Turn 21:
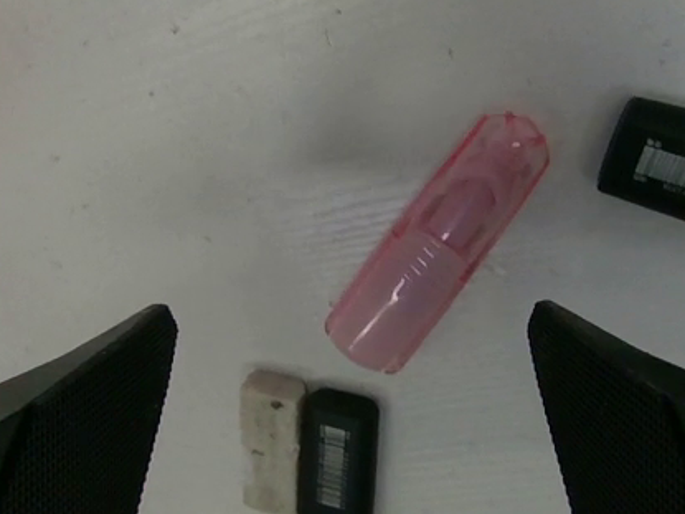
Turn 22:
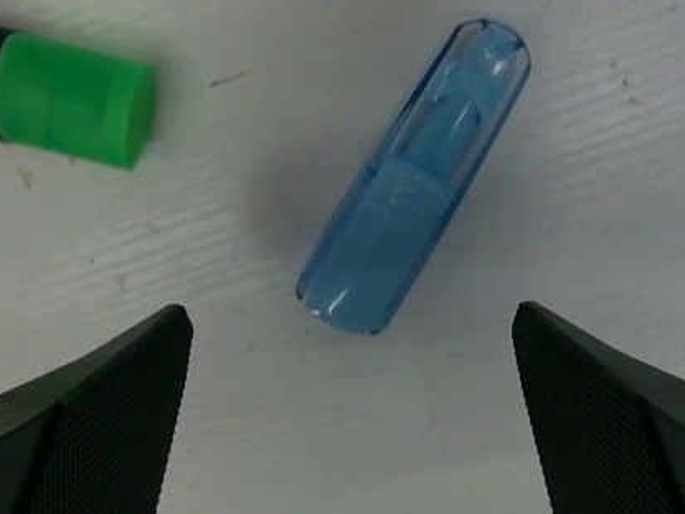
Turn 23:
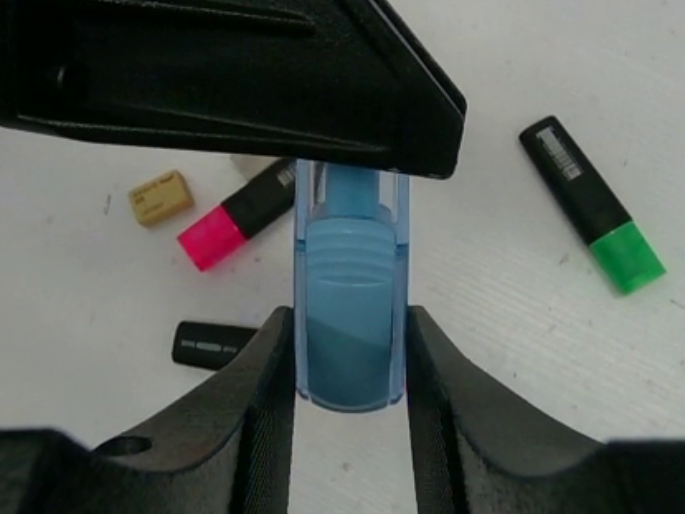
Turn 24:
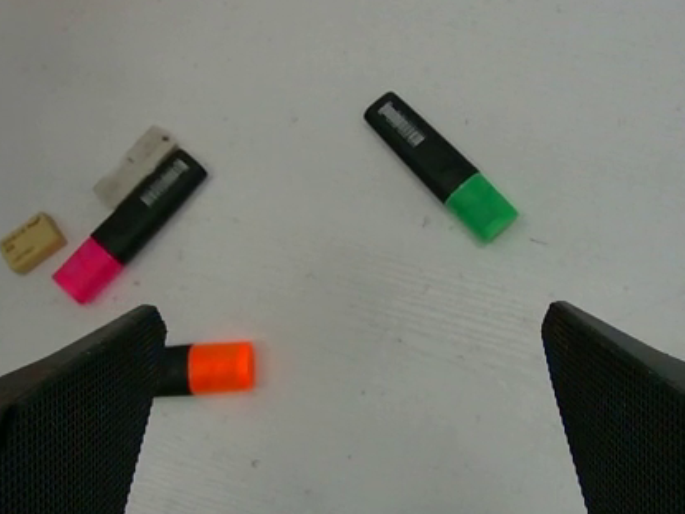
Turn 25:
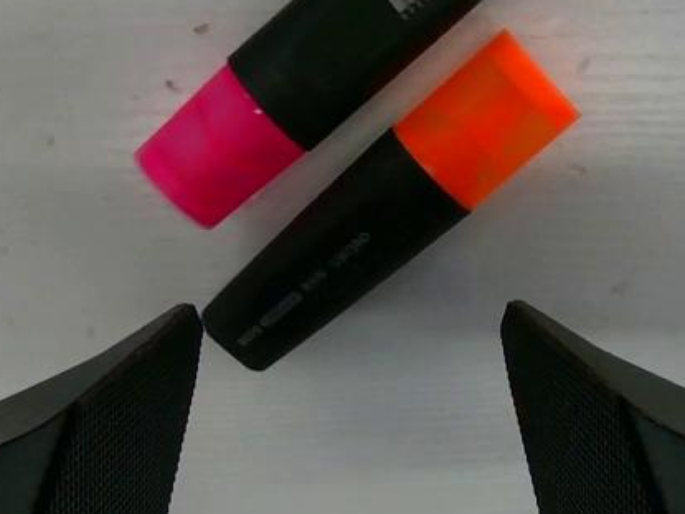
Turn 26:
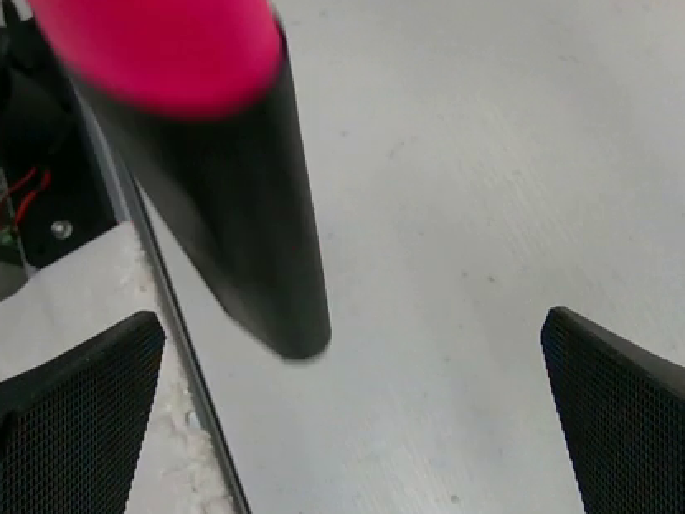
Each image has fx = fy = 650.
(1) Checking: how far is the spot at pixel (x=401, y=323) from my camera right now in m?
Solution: Approximately 0.386 m.
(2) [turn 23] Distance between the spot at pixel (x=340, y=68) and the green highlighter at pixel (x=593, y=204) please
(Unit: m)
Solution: Approximately 0.260 m.
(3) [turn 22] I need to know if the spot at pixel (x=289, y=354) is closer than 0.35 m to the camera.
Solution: Yes.
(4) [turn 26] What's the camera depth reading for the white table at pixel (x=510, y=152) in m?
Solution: Approximately 0.389 m.
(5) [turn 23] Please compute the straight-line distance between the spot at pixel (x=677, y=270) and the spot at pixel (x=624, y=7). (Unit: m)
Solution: Approximately 0.158 m.
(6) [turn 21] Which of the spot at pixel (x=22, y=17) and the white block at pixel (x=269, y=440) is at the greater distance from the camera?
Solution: The white block at pixel (x=269, y=440).
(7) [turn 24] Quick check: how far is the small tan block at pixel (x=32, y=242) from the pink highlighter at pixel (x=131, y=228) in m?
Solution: Approximately 0.062 m.
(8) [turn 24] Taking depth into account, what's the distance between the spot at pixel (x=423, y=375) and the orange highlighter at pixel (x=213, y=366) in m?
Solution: Approximately 0.111 m.
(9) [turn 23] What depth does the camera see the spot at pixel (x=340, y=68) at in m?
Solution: Approximately 0.115 m.
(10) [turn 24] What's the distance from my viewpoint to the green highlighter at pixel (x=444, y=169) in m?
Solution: Approximately 0.357 m.
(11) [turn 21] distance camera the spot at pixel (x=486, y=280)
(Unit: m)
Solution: Approximately 0.182 m.
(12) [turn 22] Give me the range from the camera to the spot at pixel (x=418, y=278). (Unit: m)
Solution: Approximately 0.177 m.
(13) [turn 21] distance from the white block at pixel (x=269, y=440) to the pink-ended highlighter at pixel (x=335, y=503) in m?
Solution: Approximately 0.030 m.
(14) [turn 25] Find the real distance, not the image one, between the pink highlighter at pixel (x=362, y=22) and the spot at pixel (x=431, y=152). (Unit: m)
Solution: Approximately 0.031 m.
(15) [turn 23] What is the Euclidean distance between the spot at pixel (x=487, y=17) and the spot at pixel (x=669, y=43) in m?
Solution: Approximately 0.105 m.
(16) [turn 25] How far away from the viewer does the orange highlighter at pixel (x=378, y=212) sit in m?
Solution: Approximately 0.147 m.
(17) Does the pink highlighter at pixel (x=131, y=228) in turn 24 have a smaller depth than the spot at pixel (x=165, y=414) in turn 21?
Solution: No.
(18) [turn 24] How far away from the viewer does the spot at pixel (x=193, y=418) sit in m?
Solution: Approximately 0.358 m.
